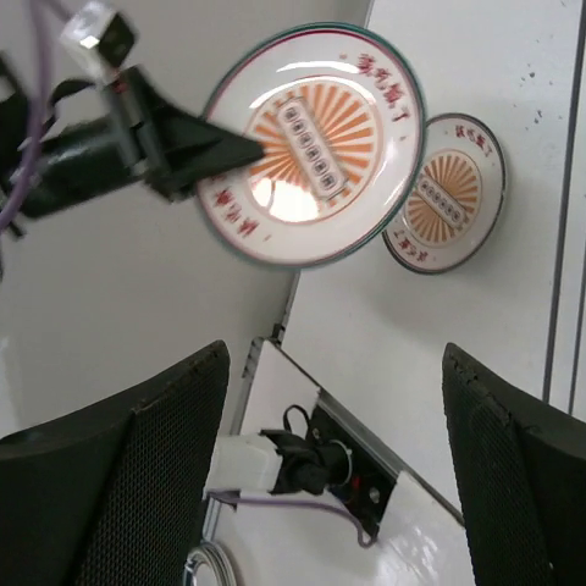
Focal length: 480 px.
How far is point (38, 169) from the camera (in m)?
0.365
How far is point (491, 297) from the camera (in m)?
0.550
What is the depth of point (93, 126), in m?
0.370
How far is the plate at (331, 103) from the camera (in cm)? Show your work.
Physical span: about 19.2 cm
Edges: (300, 266), (326, 25)
Span in the image = sqrt((326 - 300)^2 + (266 - 25)^2) = 242 px
Distance = focal length * physical span / span in the image = 480 * 19.2 / 242 = 38.1 cm
